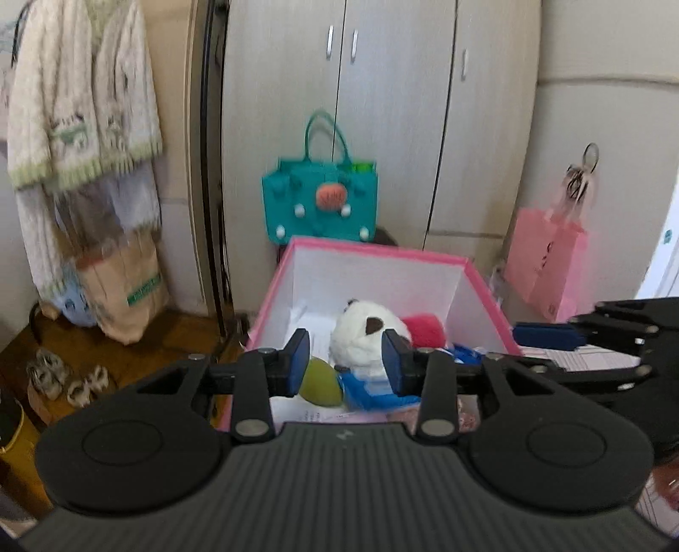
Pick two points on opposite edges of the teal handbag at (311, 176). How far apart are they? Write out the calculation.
Real span ≈ 29.3 cm
Edge pixels: (262, 178), (376, 174)
Span in pixels = √((376 − 262)² + (178 − 174)²) = 114 px
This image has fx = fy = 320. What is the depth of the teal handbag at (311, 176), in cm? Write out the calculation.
Depth = focal length × real span ÷ span in pixels = 320 × 29.3 ÷ 114 = 82.2 cm
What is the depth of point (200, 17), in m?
0.786
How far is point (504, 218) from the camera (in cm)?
111.0
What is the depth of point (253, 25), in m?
0.730
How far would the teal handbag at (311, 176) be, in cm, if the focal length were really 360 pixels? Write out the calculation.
Depth = focal length × real span ÷ span in pixels = 360 × 29.3 ÷ 114 = 92.5 cm
